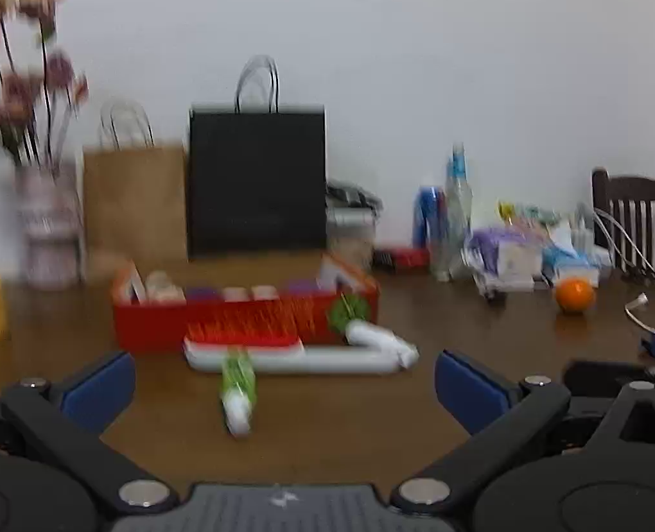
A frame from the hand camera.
### Does the point at (633,174) or the point at (167,94) sit farther from the camera? Answer in a sentence.
Between the point at (633,174) and the point at (167,94), the one lying at greater depth is the point at (633,174).

### depth of the point at (227,112)
(Unit: inches) Answer in a sentence.
The point at (227,112) is at a depth of 32.9 inches.

### If I drew a straight line from the point at (227,112) to the point at (436,104), how long would it be, in inches? Answer in a sentence.
As the crow flies, the point at (227,112) to the point at (436,104) is 19.7 inches.

### Find the distance between the point at (633,174) and the point at (167,94). (Unit: inches) Answer in a sentence.
The distance of the point at (633,174) from the point at (167,94) is about 54.0 inches.

### Please report the distance between the lens and the point at (562,196). (Unit: inches) Answer in a sentence.
The point at (562,196) has a depth from the camera of 47.8 inches.

### The point at (104,379): more than 9 inches from the lens or not? Write 1 for yes and 0 for no.
0

### I'm checking: the point at (528,206) further than 30 inches from the camera? Write 1 for yes and 0 for no.
1

### i need the depth for the point at (436,104)
(Unit: inches) Answer in a sentence.
The depth at the point at (436,104) is 41.5 inches.

